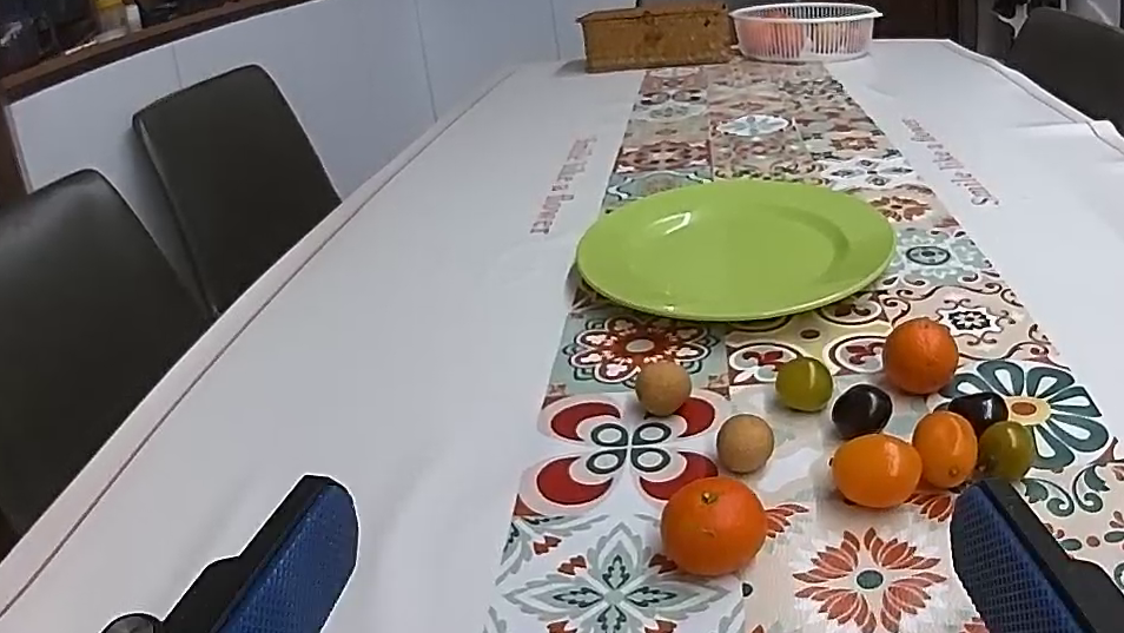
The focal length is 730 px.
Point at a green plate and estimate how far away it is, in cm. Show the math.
Pixel: (736, 249)
Edges: (579, 250), (891, 250)
Size in pixels = 891 - 579 = 312 px
Physical size ≈ 21.4 cm
Depth = focal length * physical size / size in pixels = 730 * 21.4 / 312 = 50.1 cm
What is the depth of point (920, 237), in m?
0.521
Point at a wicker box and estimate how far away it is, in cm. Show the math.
Pixel: (619, 37)
Edges: (585, 41), (731, 31)
Size in pixels = sqrt((731 - 585)^2 + (41 - 31)^2) = 146 px
Physical size ≈ 25.2 cm
Depth = focal length * physical size / size in pixels = 730 * 25.2 / 146 = 126.0 cm
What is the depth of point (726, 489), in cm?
26.9
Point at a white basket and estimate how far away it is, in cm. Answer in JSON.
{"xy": [777, 31], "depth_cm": 115.2}
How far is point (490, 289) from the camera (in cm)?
51.3
